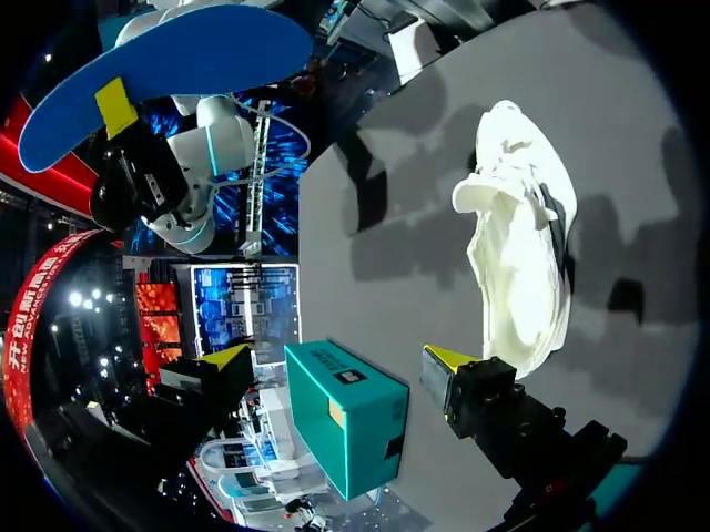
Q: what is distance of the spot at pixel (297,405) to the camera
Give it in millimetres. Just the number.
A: 649
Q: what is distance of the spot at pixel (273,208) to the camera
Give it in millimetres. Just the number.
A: 2301
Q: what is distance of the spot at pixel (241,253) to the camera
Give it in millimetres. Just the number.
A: 2296
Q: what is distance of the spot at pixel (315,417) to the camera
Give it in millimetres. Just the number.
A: 674
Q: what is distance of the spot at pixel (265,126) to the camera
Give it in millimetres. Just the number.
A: 2264
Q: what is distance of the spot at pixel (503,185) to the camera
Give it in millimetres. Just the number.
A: 113
